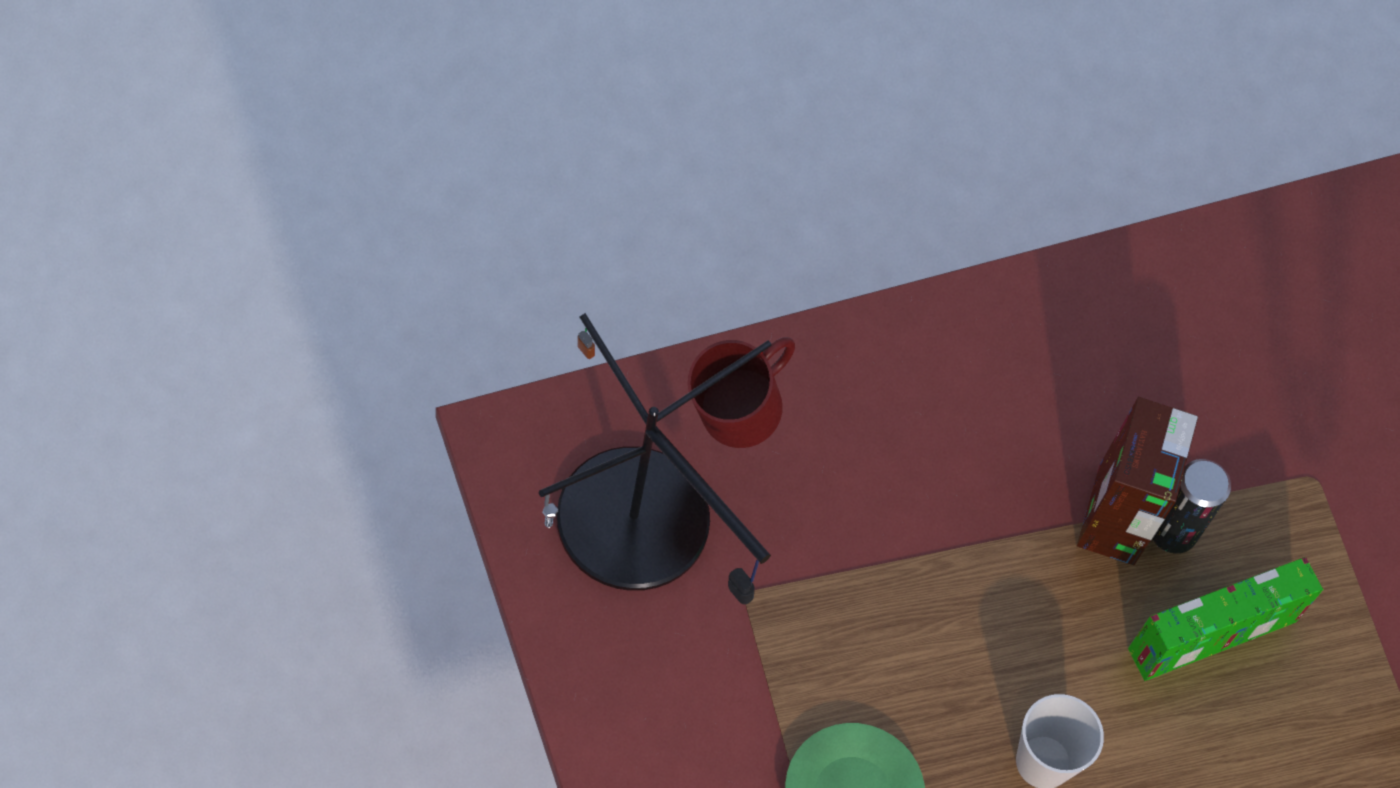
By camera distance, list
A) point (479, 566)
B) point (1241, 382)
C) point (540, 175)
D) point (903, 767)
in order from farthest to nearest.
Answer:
point (540, 175), point (479, 566), point (1241, 382), point (903, 767)

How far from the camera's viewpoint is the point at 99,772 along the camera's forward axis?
3.536 m

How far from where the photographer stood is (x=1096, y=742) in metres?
2.645

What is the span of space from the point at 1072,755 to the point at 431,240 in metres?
1.558

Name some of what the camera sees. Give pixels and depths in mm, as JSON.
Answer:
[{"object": "plug", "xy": [586, 344], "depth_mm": 2583}, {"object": "box", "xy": [1224, 618], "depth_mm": 2697}]

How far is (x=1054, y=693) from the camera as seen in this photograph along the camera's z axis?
2.748 m

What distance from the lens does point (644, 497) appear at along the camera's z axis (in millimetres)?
2785

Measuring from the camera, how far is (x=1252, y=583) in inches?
106.96

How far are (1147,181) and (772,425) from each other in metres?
1.566

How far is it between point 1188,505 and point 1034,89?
5.034 ft

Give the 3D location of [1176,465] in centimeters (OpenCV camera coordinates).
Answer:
(47.6, 7.1, 268.1)

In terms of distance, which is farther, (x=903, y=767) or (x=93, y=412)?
(x=93, y=412)

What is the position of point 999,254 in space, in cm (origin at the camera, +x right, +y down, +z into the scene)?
(44.7, -20.8, 400.9)

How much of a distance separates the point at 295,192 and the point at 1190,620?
173.3cm

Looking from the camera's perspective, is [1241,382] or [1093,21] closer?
[1241,382]

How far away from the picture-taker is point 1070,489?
2.852 meters

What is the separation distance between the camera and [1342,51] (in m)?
4.228

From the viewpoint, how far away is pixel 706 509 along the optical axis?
2.786 m
